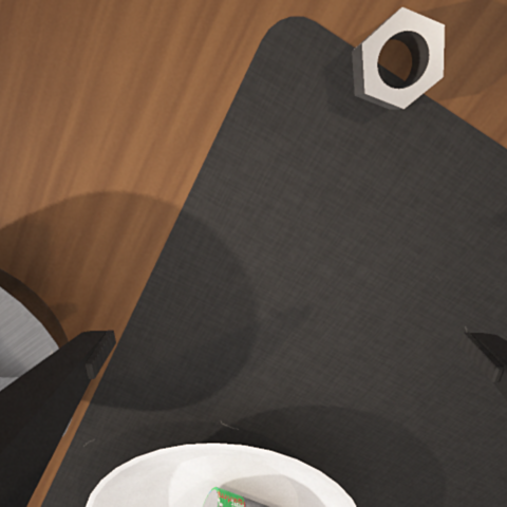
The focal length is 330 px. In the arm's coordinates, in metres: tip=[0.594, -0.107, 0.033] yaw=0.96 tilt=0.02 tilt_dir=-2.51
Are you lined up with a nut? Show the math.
Nut: at (421, 53)
Where the gripper would land: (277, 256)
Gap right in the image: about 0.046 m
Gap up in the image: about 0.079 m
Image right, in the arm's axes = (cos(yaw), sin(yaw)) = (cos(0.96), sin(0.96)) = (0.574, 0.819)
Image up, in the arm's axes = (-sin(yaw), cos(yaw)) = (-0.819, 0.574)
Move = gap right * image right + gap up * image up = 0.046 * (0.574, 0.819) + 0.079 * (-0.819, 0.574) = (-0.038, 0.083) m
Goal = tip + move = (0.594, -0.107) + (-0.038, 0.083) = (0.556, -0.024) m
Length of the move = sqrt((-0.038)^2 + 0.083^2) = 0.091 m
Lined up (within 0.02 m)? 0.091 >= 0.02, so no
